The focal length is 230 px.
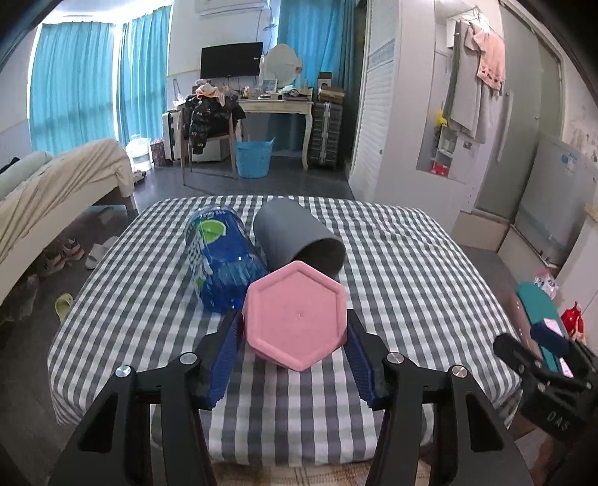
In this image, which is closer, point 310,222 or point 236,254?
point 236,254

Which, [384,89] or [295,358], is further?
[384,89]

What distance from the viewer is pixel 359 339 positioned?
9.0 cm

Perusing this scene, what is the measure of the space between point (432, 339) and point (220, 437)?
0.705ft

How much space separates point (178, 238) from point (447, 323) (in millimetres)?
366

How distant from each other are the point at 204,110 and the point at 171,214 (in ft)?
4.58

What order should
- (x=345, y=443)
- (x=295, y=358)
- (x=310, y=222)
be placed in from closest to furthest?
(x=295, y=358), (x=345, y=443), (x=310, y=222)

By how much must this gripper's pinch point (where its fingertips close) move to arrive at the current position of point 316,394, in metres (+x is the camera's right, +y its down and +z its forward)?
(0.020, 0.073, 0.024)

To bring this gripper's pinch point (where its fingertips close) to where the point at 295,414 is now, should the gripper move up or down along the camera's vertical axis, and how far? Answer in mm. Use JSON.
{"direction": "down", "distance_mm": 82}

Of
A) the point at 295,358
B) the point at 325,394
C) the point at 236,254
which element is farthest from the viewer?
the point at 236,254

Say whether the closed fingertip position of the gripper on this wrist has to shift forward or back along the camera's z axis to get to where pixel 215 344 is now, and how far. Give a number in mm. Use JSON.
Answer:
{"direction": "back", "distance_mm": 47}

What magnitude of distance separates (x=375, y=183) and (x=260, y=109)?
1465 mm

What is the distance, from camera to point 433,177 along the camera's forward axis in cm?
103.6

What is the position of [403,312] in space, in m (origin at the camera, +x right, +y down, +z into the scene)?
(0.121, 0.061, 0.224)

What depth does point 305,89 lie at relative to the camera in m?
1.93

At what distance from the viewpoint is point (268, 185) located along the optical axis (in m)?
1.82

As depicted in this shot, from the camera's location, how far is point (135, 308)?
0.660ft

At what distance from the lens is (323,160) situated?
2161 mm

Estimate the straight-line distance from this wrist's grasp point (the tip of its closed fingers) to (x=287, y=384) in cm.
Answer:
7.3

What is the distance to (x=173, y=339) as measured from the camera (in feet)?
0.59

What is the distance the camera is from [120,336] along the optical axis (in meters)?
0.17

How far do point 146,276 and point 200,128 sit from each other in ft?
5.02

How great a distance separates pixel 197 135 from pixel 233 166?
0.48m

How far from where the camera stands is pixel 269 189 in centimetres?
175.1

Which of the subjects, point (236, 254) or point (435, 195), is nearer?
point (236, 254)

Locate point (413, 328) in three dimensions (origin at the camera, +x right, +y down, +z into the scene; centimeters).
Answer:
(12.8, 7.5, 20.7)

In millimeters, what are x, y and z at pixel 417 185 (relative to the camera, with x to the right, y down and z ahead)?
(692, -383, 1082)
